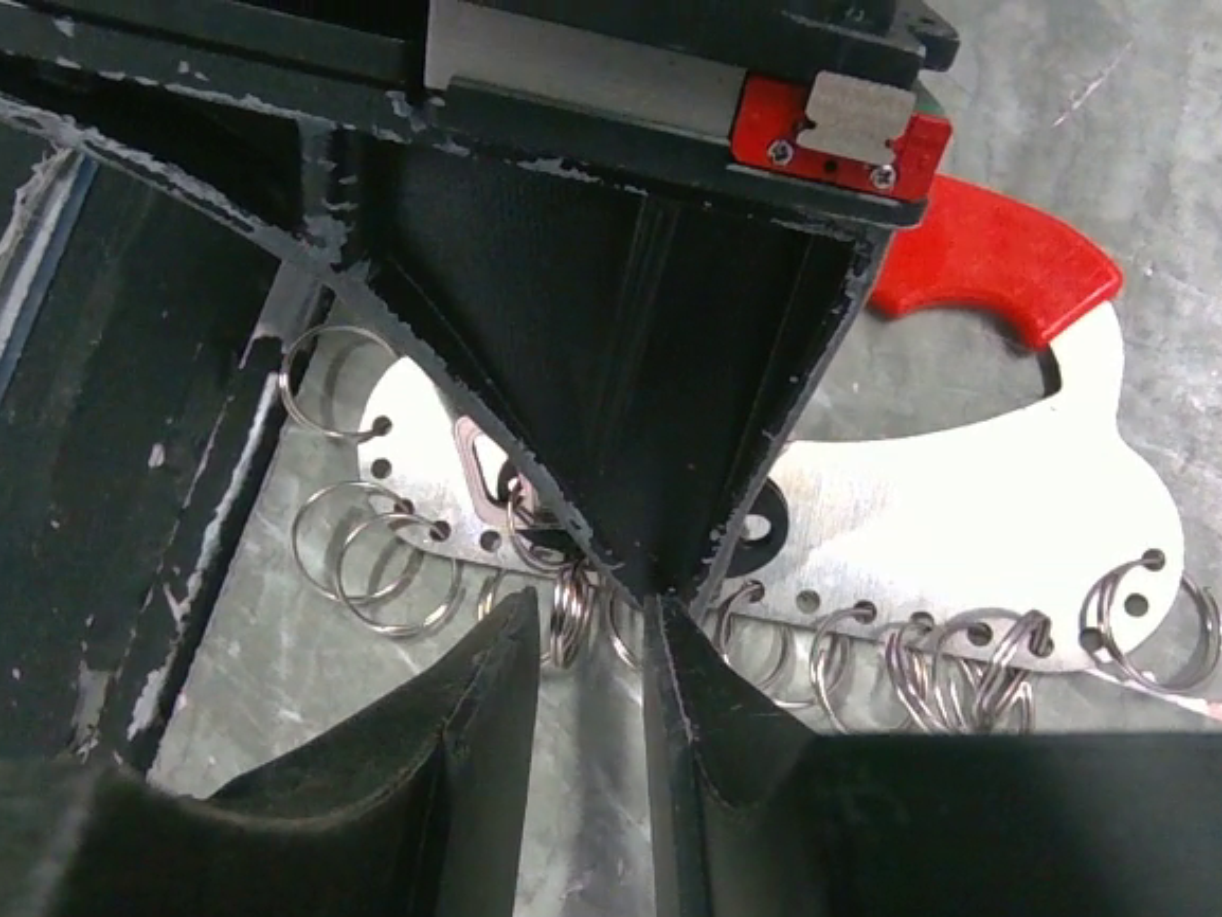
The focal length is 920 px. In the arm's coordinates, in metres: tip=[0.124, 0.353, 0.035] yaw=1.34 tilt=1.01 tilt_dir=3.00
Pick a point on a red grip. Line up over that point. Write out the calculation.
Red grip: at (994, 259)
Where the gripper would land: (614, 620)
Offset right in the image ≈ 0.071 m
Offset up in the image ≈ 0.065 m
Image right, in the arm's axes = (cos(yaw), sin(yaw)) = (cos(1.34), sin(1.34)) = (0.229, 0.973)
Image up, in the arm's axes = (-sin(yaw), cos(yaw)) = (-0.973, 0.229)
Move = offset right × image right + offset up × image up = 0.071 × (0.229, 0.973) + 0.065 × (-0.973, 0.229) = (-0.047, 0.084) m
Goal = tip + move = (0.124, 0.353) + (-0.047, 0.084) = (0.077, 0.437) m
Length of the move = √((-0.047)² + 0.084²) = 0.096 m
Lined up before the move (within 0.02 m)? 0.096 ≥ 0.02, so no
